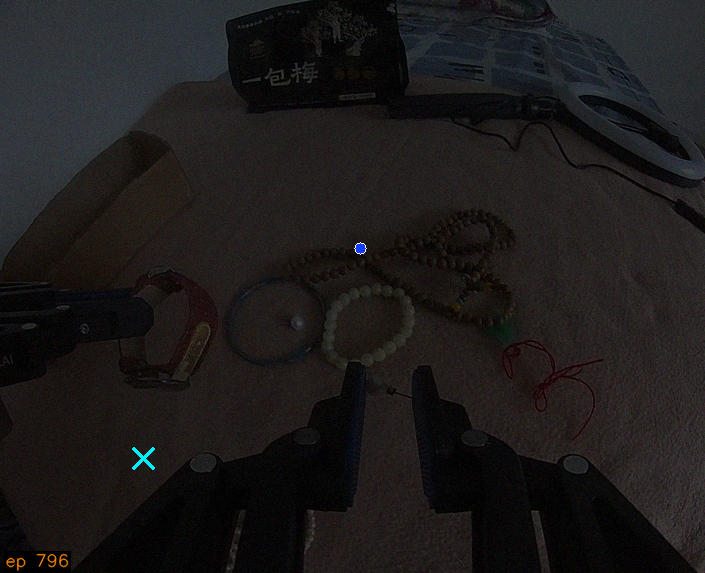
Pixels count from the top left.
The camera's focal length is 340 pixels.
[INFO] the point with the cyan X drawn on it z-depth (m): 0.176
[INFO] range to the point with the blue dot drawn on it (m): 0.250
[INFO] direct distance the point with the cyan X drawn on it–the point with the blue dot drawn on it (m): 0.222
